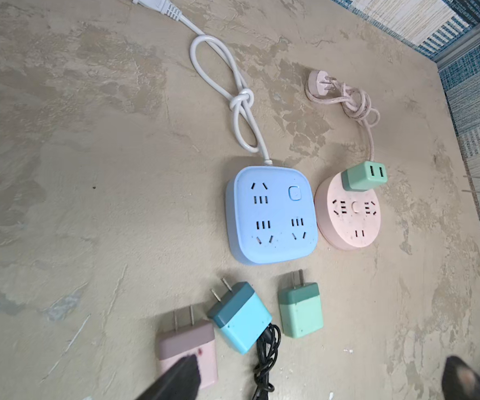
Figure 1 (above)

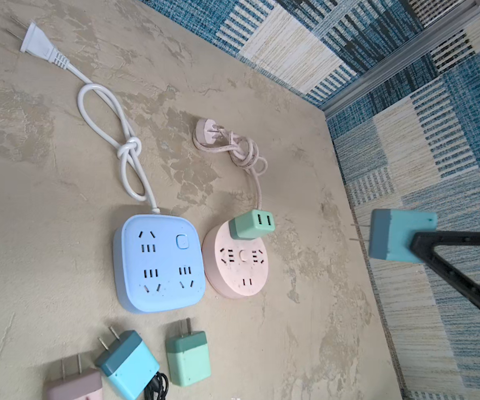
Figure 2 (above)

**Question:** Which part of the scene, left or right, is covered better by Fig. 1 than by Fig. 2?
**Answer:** left

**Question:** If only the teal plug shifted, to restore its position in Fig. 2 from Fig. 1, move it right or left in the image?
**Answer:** left

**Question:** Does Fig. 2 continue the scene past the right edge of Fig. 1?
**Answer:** yes

